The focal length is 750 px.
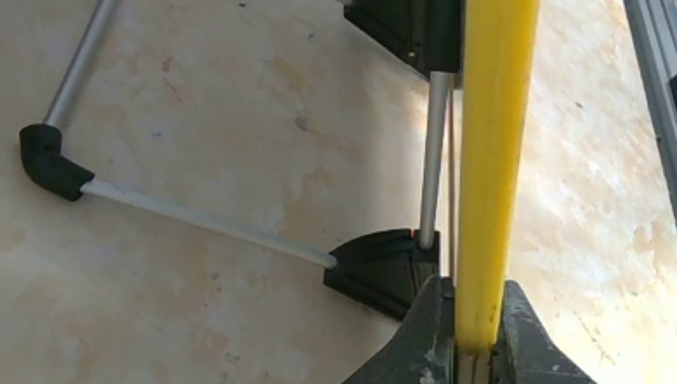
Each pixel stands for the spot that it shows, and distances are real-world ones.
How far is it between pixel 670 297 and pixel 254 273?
0.268m

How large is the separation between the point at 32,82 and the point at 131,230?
5.8 centimetres

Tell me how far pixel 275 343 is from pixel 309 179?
75mm

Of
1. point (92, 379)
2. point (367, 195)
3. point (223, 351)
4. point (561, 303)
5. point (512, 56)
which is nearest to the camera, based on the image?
point (512, 56)

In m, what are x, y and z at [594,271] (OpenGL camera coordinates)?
(0.135, -0.042, -0.380)

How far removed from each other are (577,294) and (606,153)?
14.6 centimetres

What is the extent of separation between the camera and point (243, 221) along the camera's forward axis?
0.887 feet

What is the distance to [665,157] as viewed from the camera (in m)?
0.535

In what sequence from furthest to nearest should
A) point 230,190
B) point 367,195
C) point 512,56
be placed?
point 367,195 > point 230,190 > point 512,56

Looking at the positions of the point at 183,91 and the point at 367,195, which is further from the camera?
the point at 367,195

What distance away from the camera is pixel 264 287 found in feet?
0.845

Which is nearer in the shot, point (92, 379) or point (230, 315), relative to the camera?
point (92, 379)

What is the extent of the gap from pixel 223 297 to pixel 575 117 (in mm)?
307

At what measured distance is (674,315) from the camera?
15.77 inches

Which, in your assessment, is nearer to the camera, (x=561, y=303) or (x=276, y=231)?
(x=276, y=231)

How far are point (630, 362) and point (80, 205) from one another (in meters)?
0.259

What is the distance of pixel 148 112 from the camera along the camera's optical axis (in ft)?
0.901

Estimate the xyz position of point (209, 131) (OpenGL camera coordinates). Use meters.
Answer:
(-0.045, 0.022, -0.286)

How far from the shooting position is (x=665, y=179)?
50.1 cm

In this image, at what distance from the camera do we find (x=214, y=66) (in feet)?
1.008

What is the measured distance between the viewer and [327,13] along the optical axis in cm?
37.6

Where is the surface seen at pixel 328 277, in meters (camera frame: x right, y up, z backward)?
(-0.002, -0.030, -0.266)

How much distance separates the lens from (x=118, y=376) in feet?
0.705
